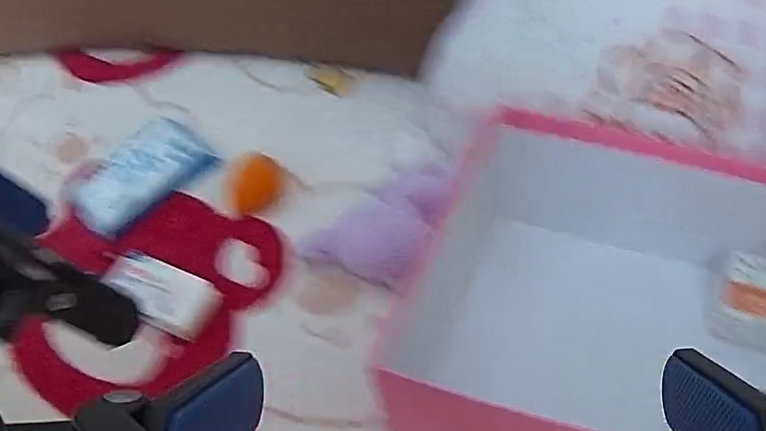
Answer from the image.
Which half of the photo would you search to find the part of the pink box at pixel (514, 419), left or right?
=> Right
Should a gripper that must stay clear of the purple plush at pixel (378, 226) avoid moving right from the small white pack at pixel (165, 291), as seen by the camera?
=> Yes
If you scatter-plot the objects' pixel coordinates on matplotlib's default y-up axes without inverting them, which of the purple plush at pixel (378, 226) or the small white pack at pixel (165, 291) is plotted higher?
=> The small white pack
Which edge should a side-to-side scan start from, left or right, if the blue tissue pack at pixel (147, 173) is meant to come ahead of the purple plush at pixel (378, 226)?
=> Left
